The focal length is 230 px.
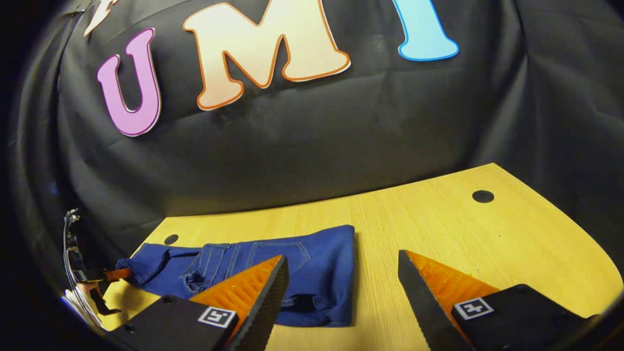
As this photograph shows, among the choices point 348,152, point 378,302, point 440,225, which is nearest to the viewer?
point 378,302

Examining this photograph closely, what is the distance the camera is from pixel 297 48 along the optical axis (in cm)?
40.4

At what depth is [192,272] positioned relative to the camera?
1.315 ft

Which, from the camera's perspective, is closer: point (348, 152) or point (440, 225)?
point (440, 225)

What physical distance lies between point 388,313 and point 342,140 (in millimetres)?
420

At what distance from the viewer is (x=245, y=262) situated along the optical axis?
0.403 meters

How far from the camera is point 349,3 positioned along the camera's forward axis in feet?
1.135

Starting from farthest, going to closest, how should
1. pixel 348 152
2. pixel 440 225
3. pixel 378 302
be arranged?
pixel 348 152
pixel 440 225
pixel 378 302

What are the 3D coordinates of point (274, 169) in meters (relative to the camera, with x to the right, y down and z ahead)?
(-0.097, -0.015, 0.561)

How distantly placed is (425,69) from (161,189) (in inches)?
33.70

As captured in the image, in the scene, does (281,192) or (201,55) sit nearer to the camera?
(201,55)

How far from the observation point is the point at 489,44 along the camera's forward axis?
1.162 ft

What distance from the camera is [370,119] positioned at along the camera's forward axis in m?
0.483

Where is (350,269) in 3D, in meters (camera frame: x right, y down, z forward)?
(0.059, 0.179, 0.337)

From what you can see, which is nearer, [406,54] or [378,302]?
[378,302]

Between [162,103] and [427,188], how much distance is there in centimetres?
74.1

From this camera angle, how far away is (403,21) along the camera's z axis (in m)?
0.356

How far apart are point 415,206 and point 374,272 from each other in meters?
0.217

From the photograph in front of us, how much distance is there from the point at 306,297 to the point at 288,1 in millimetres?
656

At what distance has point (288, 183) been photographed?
22.88 inches

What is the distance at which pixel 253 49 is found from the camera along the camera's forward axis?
401 mm

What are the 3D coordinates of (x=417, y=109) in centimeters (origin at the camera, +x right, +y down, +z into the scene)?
(24.8, -17.7, 46.4)

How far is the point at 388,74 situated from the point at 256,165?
0.406 m
